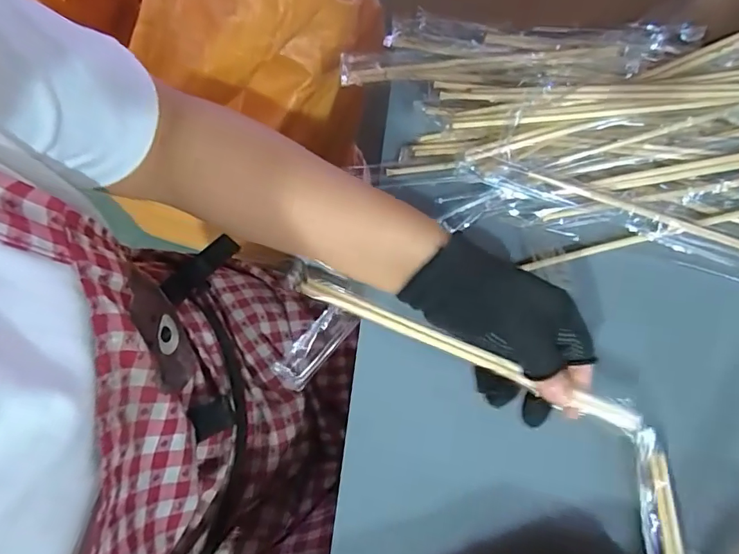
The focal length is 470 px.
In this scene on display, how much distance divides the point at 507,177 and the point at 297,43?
28.7 centimetres

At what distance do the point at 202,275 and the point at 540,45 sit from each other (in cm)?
38.0

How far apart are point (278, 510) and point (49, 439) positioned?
0.264 meters

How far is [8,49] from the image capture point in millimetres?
208

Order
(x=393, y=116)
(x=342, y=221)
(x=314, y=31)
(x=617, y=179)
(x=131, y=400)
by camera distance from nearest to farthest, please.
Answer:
(x=131, y=400) < (x=342, y=221) < (x=617, y=179) < (x=393, y=116) < (x=314, y=31)

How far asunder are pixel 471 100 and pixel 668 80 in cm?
15.6

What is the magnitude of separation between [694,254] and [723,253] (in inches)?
0.83

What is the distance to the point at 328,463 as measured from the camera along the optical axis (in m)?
0.470

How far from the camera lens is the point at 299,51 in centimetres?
52.3

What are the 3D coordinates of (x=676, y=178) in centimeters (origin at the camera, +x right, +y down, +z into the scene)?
(24.8, -7.9, 38.3)

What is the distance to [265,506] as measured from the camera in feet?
1.378

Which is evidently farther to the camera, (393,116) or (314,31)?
(314,31)

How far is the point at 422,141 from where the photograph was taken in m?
0.424

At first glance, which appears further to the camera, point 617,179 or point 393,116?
point 393,116

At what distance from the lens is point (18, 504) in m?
0.188

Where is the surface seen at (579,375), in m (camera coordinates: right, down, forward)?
(0.142, 0.066, 0.320)

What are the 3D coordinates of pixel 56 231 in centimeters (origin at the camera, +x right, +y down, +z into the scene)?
(-15.4, -2.3, 23.2)

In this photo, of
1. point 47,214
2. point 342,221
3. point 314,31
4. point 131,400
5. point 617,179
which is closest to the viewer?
point 47,214

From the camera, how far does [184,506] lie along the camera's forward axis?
0.300 m

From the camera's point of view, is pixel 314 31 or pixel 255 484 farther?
pixel 314 31

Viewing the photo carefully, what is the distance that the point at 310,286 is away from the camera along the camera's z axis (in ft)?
1.084

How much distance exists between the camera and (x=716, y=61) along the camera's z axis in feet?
1.269

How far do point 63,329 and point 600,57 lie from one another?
442 millimetres
